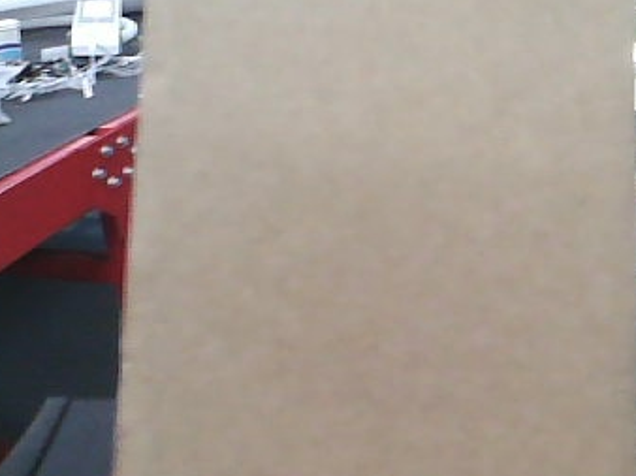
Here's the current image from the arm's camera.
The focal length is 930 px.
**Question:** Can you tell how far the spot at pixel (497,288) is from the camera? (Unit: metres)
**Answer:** 0.081 metres

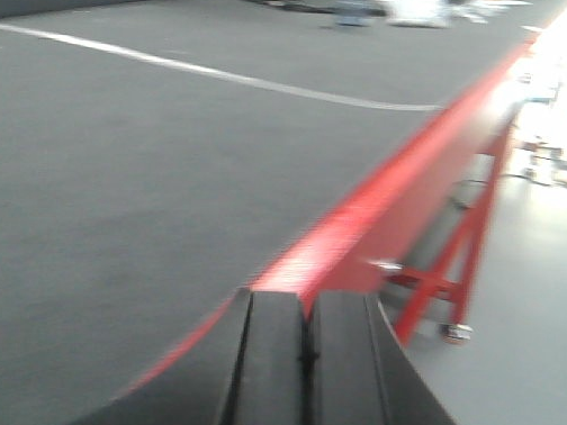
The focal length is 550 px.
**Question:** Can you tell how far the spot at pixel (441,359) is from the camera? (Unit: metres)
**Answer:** 1.377 metres

